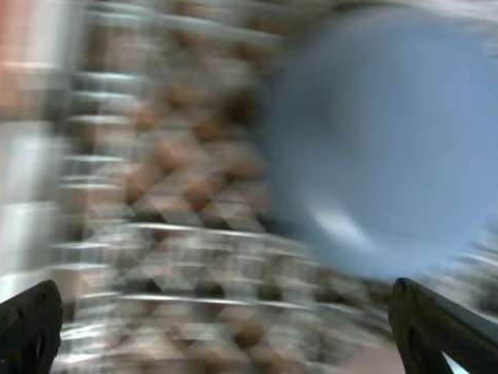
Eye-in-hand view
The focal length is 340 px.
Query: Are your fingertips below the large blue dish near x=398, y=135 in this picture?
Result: yes
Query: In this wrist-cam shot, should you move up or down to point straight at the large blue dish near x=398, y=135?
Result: up
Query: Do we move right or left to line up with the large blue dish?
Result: right
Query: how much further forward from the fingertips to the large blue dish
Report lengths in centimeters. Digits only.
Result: 12.9
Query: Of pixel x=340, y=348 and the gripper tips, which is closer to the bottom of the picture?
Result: pixel x=340, y=348
